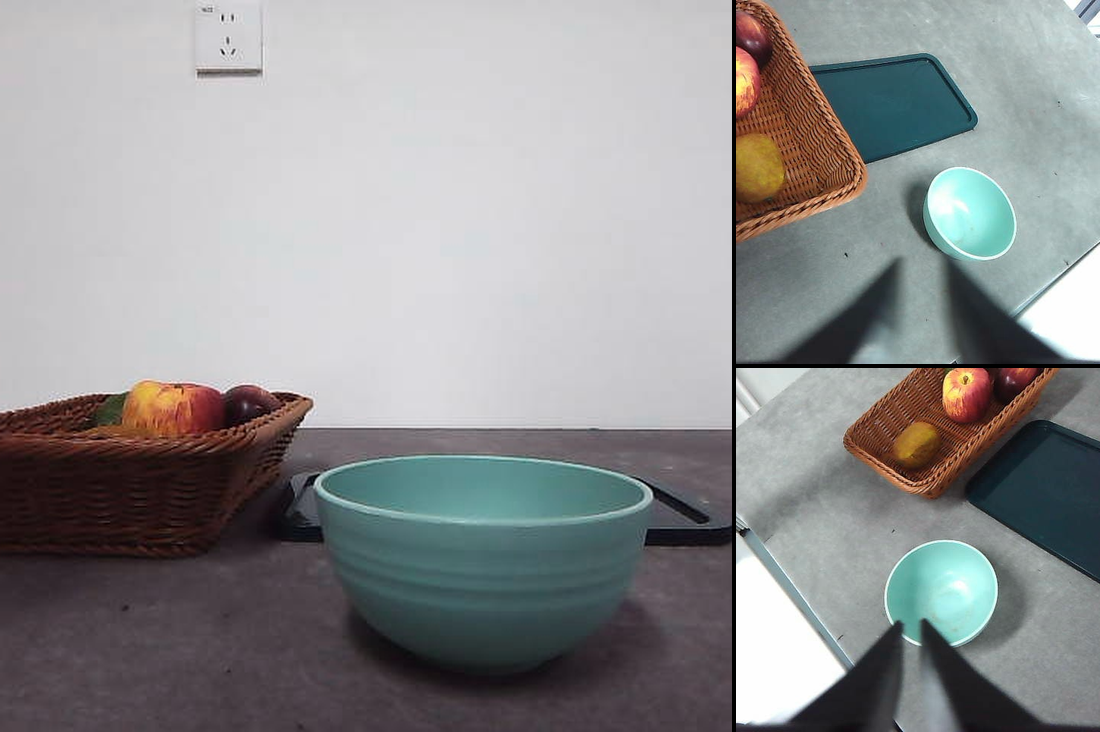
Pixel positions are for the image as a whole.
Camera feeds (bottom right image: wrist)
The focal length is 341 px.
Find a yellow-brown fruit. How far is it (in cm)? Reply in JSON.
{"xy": [915, 444], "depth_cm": 46.9}
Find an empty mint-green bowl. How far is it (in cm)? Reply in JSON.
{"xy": [941, 591], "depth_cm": 41.1}
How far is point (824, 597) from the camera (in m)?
0.459
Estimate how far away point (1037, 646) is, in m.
0.353
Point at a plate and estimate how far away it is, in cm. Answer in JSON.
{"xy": [1072, 497], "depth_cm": 41.6}
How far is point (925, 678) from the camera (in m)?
0.108
